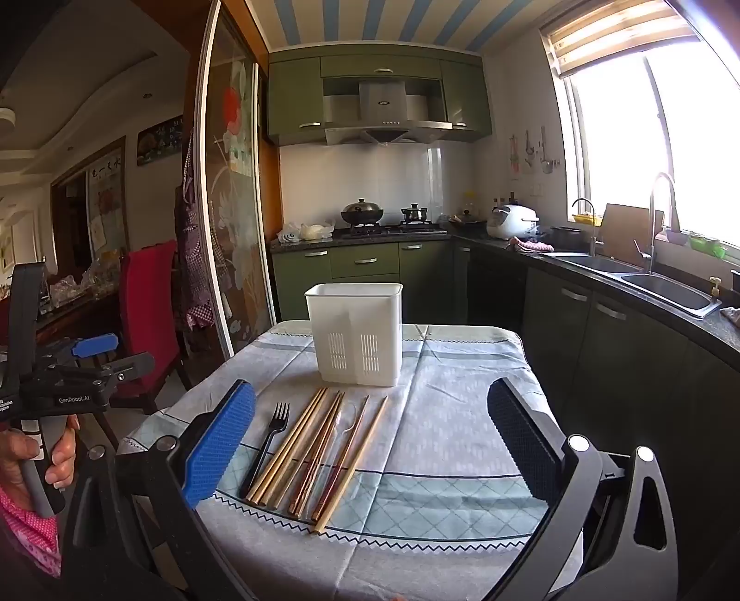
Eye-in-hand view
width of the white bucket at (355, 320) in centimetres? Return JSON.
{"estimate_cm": 13.9}
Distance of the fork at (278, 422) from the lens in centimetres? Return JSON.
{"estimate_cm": 37.5}
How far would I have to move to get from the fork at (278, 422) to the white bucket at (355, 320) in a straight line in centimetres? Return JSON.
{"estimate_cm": 19.1}
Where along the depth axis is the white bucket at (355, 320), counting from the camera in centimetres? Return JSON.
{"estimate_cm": 41.9}
